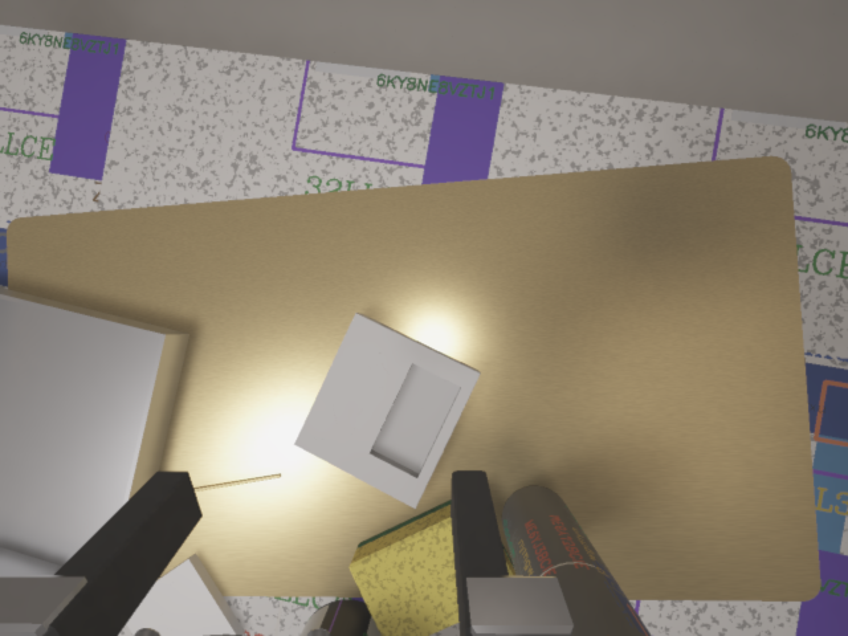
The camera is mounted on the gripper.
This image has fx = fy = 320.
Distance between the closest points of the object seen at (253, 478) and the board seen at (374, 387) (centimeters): 3.6
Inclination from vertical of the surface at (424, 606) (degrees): 90
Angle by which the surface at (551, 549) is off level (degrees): 90
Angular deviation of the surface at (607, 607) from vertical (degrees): 0
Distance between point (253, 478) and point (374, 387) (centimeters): 13.5
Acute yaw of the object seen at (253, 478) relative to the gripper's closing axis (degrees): 11
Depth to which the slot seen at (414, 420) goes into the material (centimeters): 0.9
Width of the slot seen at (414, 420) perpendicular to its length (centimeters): 4.2
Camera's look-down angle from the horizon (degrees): 86
